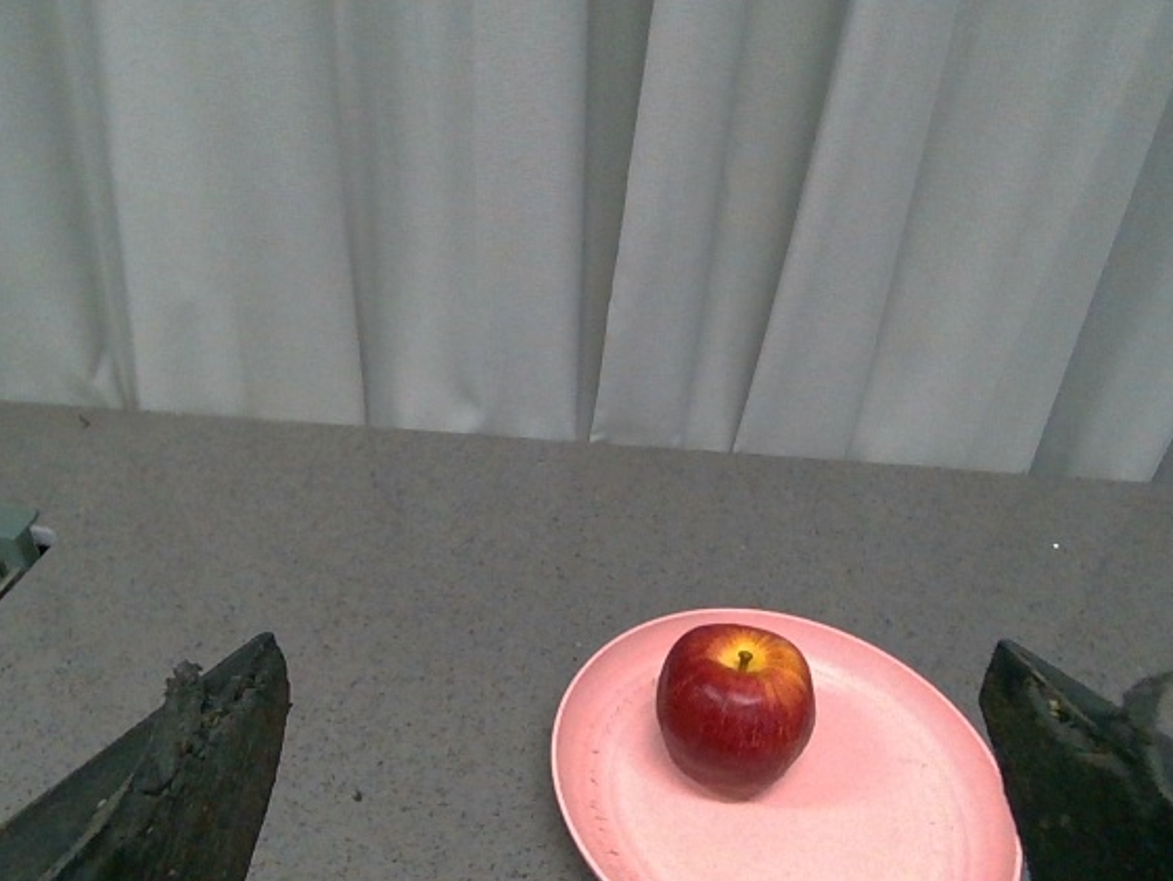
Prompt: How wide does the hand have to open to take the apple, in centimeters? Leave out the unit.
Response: 7.5

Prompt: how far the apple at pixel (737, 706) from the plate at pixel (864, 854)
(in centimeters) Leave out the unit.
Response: 9.8

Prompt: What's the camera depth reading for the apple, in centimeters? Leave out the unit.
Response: 39.0

